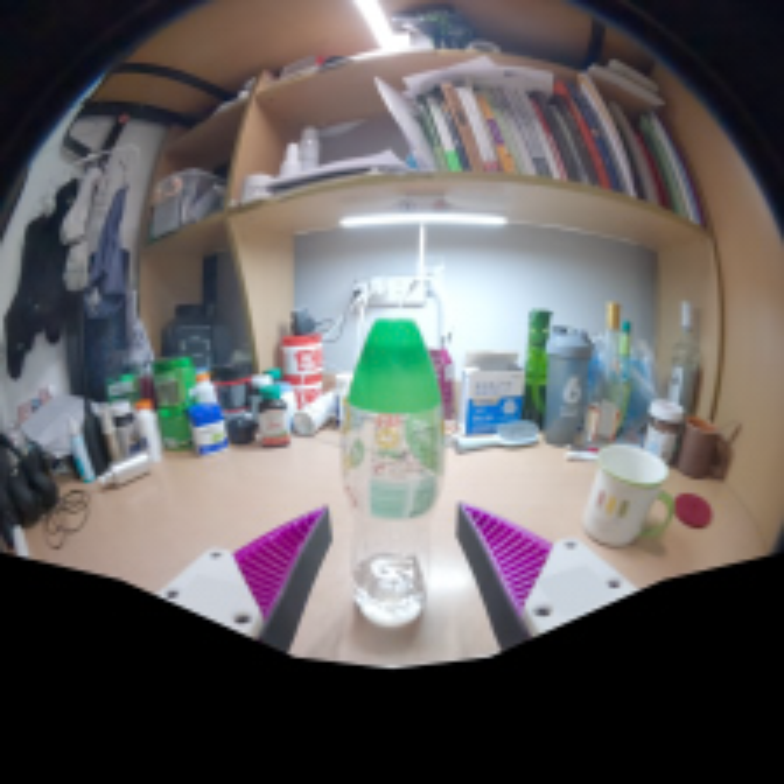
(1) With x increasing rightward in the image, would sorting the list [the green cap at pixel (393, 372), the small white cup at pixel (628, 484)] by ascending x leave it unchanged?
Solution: yes
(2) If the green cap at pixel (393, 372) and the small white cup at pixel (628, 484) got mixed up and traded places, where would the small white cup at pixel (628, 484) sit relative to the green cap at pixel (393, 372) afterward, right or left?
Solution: left
